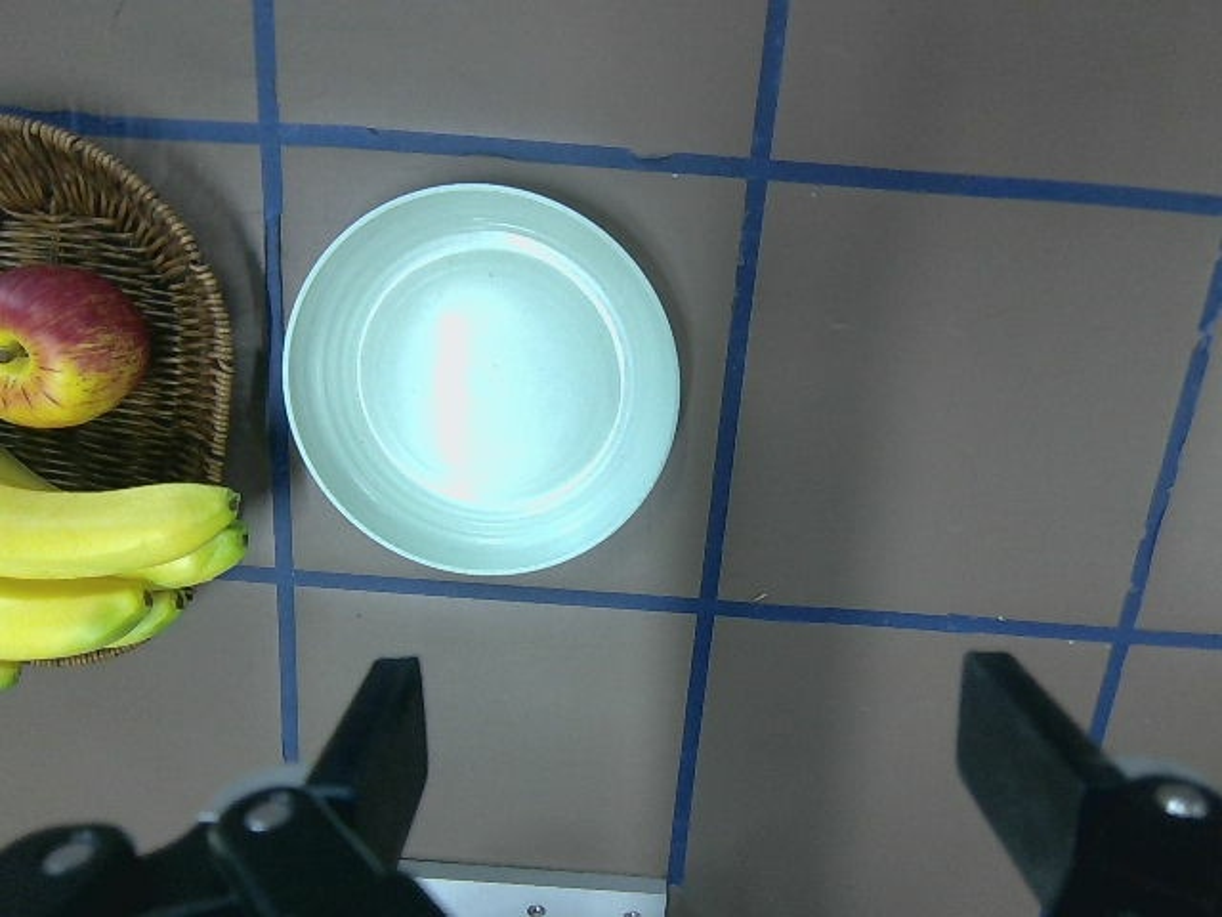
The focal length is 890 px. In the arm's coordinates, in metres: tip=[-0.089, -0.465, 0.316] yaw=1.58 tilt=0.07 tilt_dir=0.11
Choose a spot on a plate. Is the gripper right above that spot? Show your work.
Plate: pixel (482, 363)
Going straight down, the gripper lands at: (658, 368)
Error right in the picture ≈ -0.090 m
Error up in the picture ≈ 0.002 m
Picture right, in the arm's axes = (cos(yaw), sin(yaw)) = (cos(1.58), sin(1.58)) = (-0.009, 1.000)
Picture up, in the arm's axes = (-sin(yaw), cos(yaw)) = (-1.000, -0.009)
Move = error right × picture right + error up × picture up = -0.090 × (-0.009, 1.000) + 0.002 × (-1.000, -0.009) = (-0.001, -0.090) m
Target = tip + move = (-0.089, -0.465) + (-0.001, -0.090) = (-0.090, -0.555) m
Length of the move = √((-0.001)² + (-0.090)²) = 0.090 m
Lined up (within 0.02 m)? 0.090 ≥ 0.02, so no
